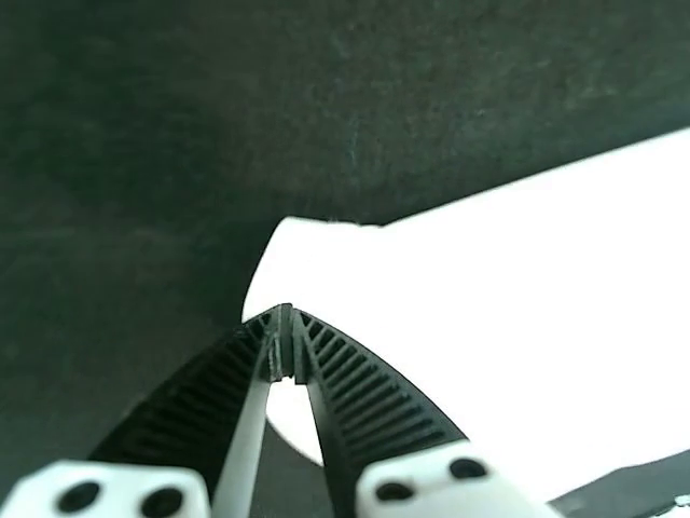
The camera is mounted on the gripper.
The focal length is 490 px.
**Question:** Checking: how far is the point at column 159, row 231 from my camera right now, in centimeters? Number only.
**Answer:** 12.6

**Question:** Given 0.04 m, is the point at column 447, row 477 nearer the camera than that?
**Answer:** No.

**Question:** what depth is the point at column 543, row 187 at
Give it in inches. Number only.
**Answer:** 5.1

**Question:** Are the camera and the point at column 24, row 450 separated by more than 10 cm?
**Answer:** Yes.

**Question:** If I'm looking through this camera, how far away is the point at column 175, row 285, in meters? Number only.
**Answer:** 0.139

